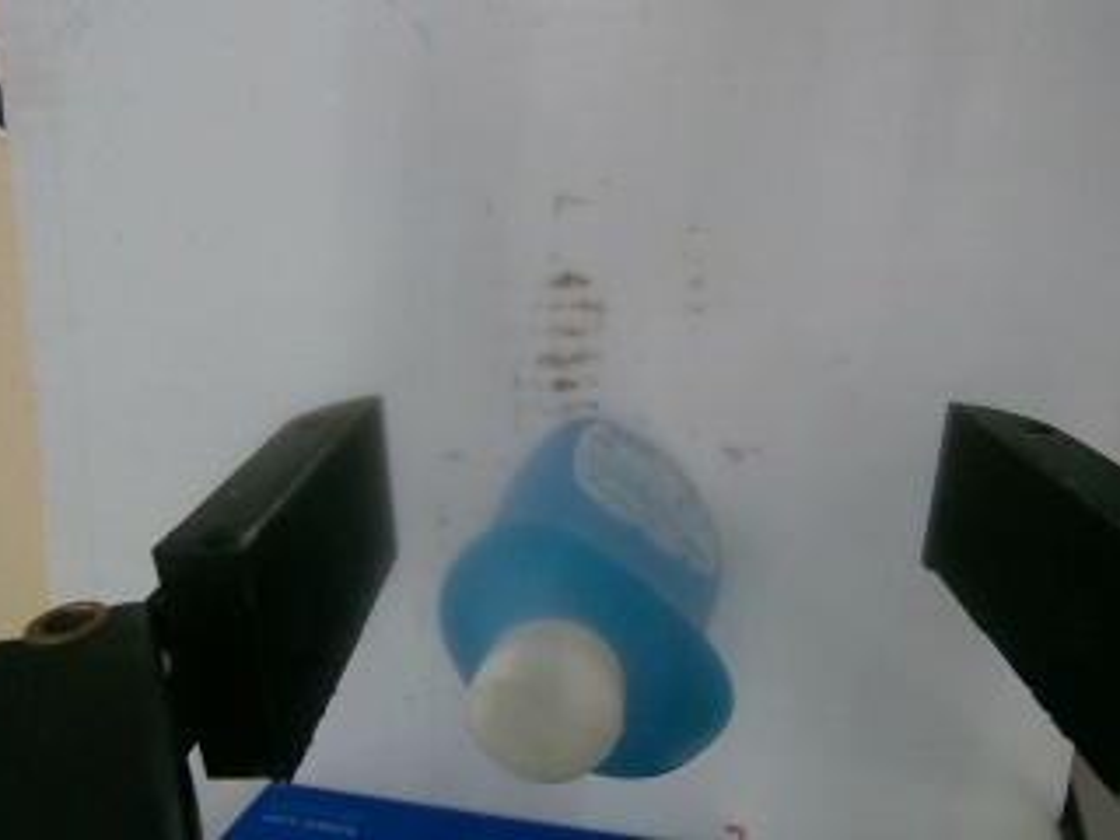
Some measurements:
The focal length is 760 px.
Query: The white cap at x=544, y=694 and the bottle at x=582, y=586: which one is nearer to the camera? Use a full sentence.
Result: Comparing how far the white cap at x=544, y=694 and the bottle at x=582, y=586 are from the camera, the nearer is the white cap.
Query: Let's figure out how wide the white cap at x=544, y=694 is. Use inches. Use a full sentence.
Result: From the image, the width of the white cap at x=544, y=694 is estimated at 1.3in.
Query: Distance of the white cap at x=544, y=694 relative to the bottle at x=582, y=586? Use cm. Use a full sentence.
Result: The straight-line distance between the bottle at x=582, y=586 and the white cap at x=544, y=694 is 3.2cm.
